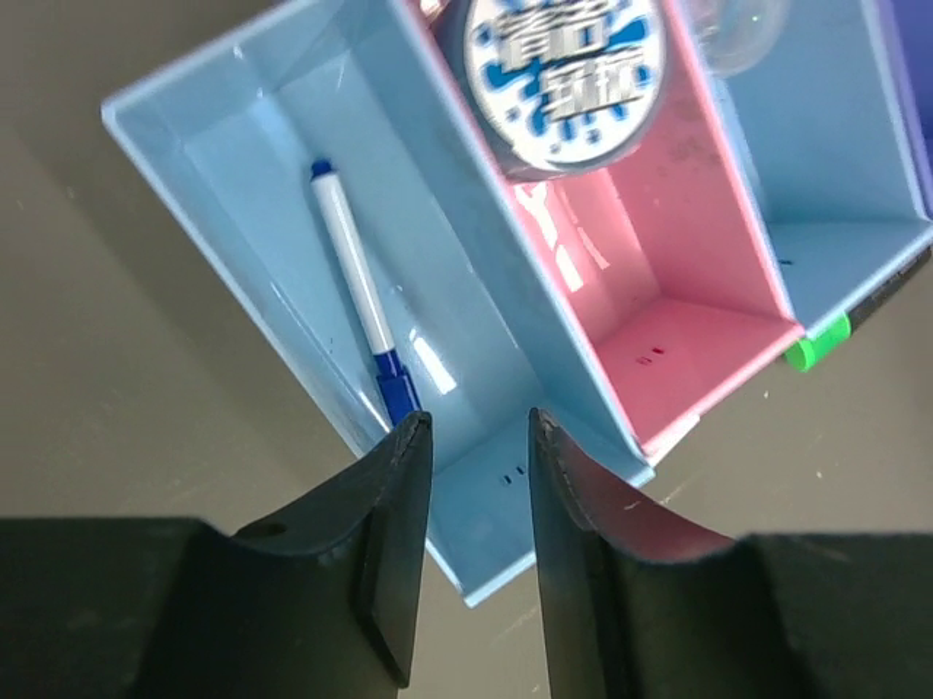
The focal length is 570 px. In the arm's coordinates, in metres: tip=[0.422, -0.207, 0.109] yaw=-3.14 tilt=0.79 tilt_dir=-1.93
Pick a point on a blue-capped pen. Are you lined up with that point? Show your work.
Blue-capped pen: at (394, 379)
Spot straight below the gripper: (411, 371)
Gap right in the picture ≈ -0.008 m
Gap up in the picture ≈ -0.002 m
Picture right, in the arm's axes = (cos(yaw), sin(yaw)) = (cos(-3.14), sin(-3.14)) = (-1.000, -0.002)
Picture up, in the arm's axes = (-sin(yaw), cos(yaw)) = (0.002, -1.000)
Move = gap right × picture right + gap up × picture up = -0.008 × (-1.000, -0.002) + (-0.002) × (0.002, -1.000) = (0.008, 0.002) m
New position = tip + move = (0.422, -0.207) + (0.008, 0.002) = (0.430, -0.205) m
Distance to move = √(0.008² + 0.002²) = 0.008 m
Lined up (within 0.02 m)? 0.008 < 0.02, so yes
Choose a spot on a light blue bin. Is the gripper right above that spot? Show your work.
Light blue bin: at (814, 120)
Spot straight below the gripper: (411, 371)
Gap right in the picture ≈ 0.160 m
Gap up in the picture ≈ 0.100 m
Picture right, in the arm's axes = (cos(yaw), sin(yaw)) = (cos(-3.14), sin(-3.14)) = (-1.000, -0.002)
Picture up, in the arm's axes = (-sin(yaw), cos(yaw)) = (0.002, -1.000)
Move = gap right × picture right + gap up × picture up = 0.160 × (-1.000, -0.002) + 0.100 × (0.002, -1.000) = (-0.160, -0.100) m
New position = tip + move = (0.422, -0.207) + (-0.160, -0.100) = (0.262, -0.307) m
Distance to move = √((-0.160)² + (-0.100)²) = 0.189 m
Lined up (within 0.02 m)? 0.189 ≥ 0.02, so no
